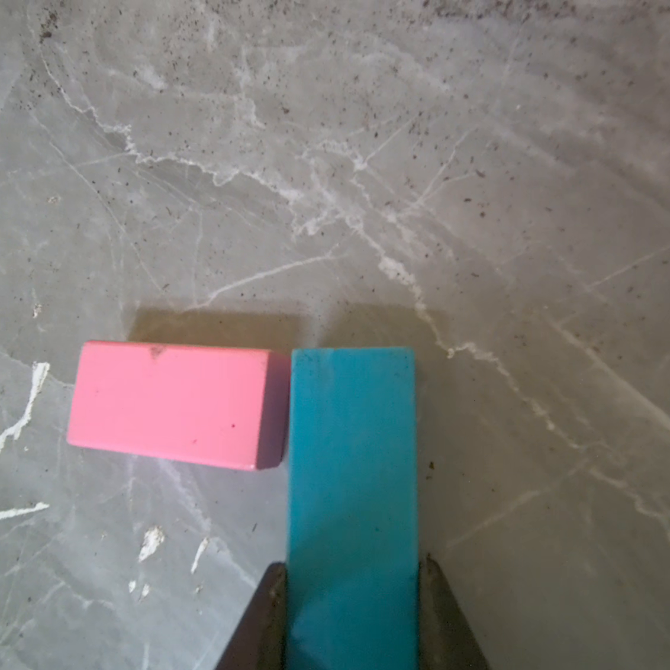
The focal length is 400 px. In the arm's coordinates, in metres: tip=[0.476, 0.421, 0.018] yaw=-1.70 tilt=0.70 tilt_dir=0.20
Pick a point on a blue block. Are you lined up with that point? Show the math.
Blue block: pixel (353, 493)
Going straight down, the gripper lands at: (347, 586)
Error right in the picture ≈ 0.005 m
Error up in the picture ≈ 0.021 m
Picture right, in the arm's axes = (cos(yaw), sin(yaw)) = (cos(-1.70), sin(-1.70)) = (-0.129, -0.992)
Picture up, in the arm's axes = (-sin(yaw), cos(yaw)) = (0.992, -0.129)
Move = error right × picture right + error up × picture up = 0.005 × (-0.129, -0.992) + 0.021 × (0.992, -0.129) = (0.020, -0.008) m
New position = tip + move = (0.476, 0.421) + (0.020, -0.008) = (0.496, 0.413) m
Length of the move = √(0.020² + (-0.008)²) = 0.022 m
Lined up (within 0.02 m)? 0.022 ≥ 0.02, so no
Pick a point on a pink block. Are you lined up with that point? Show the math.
Pink block: pixel (173, 405)
Going straight down, the gripper lands at: (347, 586)
Error right in the picture ≈ -0.043 m
Error up in the picture ≈ 0.040 m
Picture right, in the arm's axes = (cos(yaw), sin(yaw)) = (cos(-1.70), sin(-1.70)) = (-0.129, -0.992)
Picture up, in the arm's axes = (-sin(yaw), cos(yaw)) = (0.992, -0.129)
Move = error right × picture right + error up × picture up = -0.043 × (-0.129, -0.992) + 0.040 × (0.992, -0.129) = (0.045, 0.037) m
New position = tip + move = (0.476, 0.421) + (0.045, 0.037) = (0.521, 0.458) m
Length of the move = √(0.045² + 0.037²) = 0.058 m
Lined up (within 0.02 m)? 0.058 ≥ 0.02, so no
